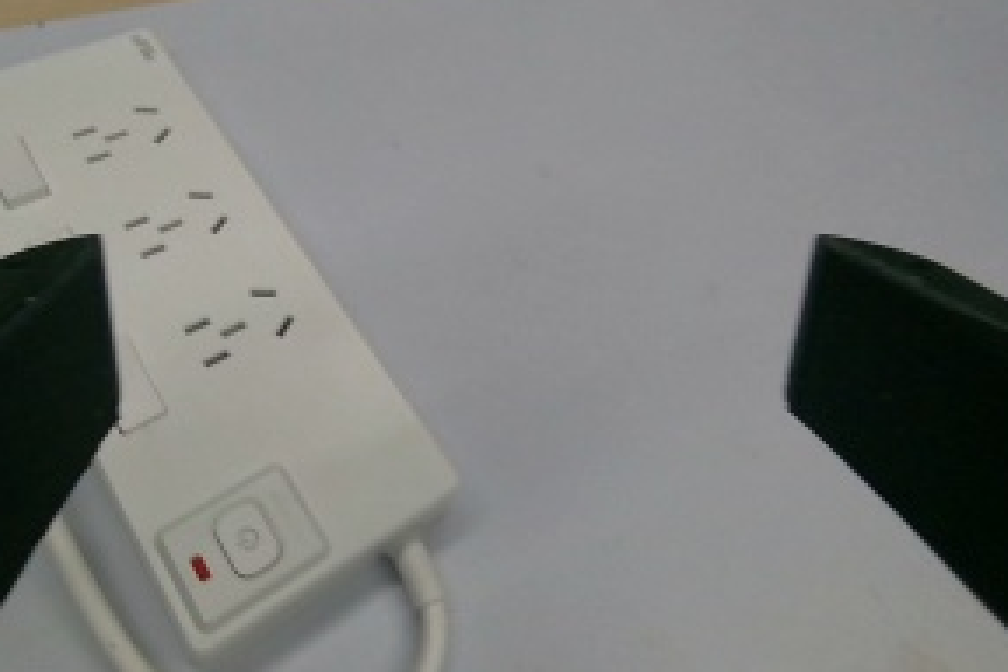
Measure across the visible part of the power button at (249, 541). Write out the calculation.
Actual span: about 1.8 cm
Edges: (229, 507), (265, 567)
Apparent span = sqrt((265 - 229)^2 + (567 - 507)^2) = 70 px
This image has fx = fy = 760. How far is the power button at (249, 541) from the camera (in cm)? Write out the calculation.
Distance = focal length * actual span / apparent span = 760 * 1.8 / 70 = 19.5 cm
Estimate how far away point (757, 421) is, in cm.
27.3
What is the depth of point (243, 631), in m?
0.191
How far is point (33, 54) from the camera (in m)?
0.312
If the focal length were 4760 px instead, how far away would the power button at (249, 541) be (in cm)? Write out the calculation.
Distance = focal length * actual span / apparent span = 4760 * 1.8 / 70 = 122.4 cm
